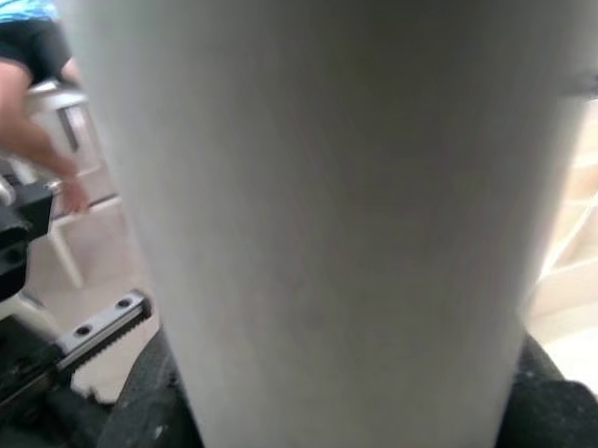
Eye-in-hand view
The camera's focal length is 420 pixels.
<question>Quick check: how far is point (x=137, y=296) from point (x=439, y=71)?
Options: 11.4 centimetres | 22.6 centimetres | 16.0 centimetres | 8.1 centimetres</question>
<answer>16.0 centimetres</answer>
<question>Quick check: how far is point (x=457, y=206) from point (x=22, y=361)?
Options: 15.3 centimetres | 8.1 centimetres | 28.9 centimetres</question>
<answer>15.3 centimetres</answer>
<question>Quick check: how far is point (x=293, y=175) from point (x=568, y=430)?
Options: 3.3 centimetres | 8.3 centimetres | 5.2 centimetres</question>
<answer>5.2 centimetres</answer>
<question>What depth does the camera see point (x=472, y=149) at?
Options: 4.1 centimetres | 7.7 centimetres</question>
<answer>4.1 centimetres</answer>
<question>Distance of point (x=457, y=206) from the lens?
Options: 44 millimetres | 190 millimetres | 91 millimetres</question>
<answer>44 millimetres</answer>
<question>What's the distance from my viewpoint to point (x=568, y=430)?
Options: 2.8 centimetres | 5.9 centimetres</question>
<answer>5.9 centimetres</answer>
